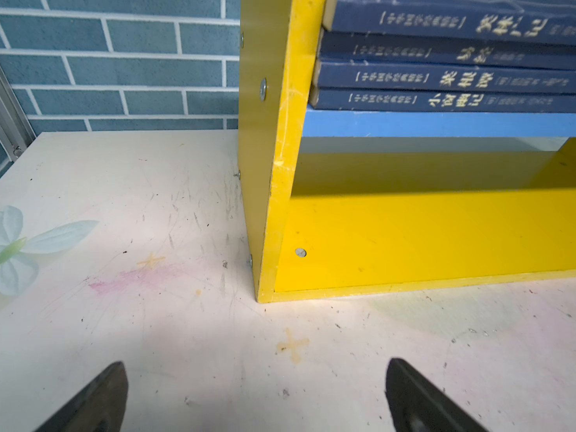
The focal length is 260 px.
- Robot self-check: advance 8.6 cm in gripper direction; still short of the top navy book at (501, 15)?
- No.
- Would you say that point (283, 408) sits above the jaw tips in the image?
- No.
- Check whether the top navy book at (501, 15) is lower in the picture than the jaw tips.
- No.
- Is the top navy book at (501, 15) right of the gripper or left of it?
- Right.
